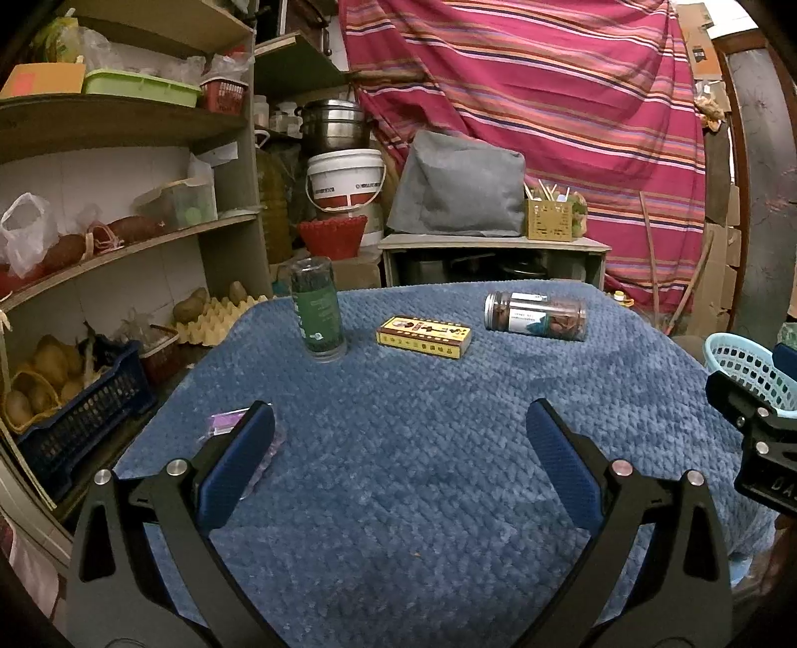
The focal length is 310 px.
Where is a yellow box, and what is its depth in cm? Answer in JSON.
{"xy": [402, 331], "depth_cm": 40.9}
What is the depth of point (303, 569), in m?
0.138
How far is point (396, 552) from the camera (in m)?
0.153
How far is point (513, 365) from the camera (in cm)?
34.5
